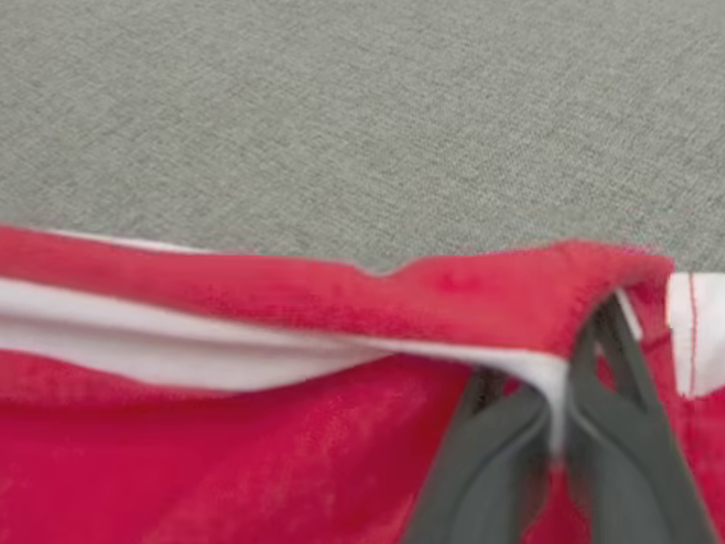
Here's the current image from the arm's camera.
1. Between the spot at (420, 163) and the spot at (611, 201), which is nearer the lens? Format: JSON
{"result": "spot at (611, 201)"}
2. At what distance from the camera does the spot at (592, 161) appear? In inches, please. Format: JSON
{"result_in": 6.8}
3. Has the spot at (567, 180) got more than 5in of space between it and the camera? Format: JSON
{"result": true}
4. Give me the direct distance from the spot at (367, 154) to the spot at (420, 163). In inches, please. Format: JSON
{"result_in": 0.6}
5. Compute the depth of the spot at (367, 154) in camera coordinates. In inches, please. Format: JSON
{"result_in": 7.8}
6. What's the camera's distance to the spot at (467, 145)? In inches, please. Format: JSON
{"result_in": 7.4}
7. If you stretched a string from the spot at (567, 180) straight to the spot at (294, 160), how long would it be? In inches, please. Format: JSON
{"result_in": 2.9}
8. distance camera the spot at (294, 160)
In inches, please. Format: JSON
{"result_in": 8.1}
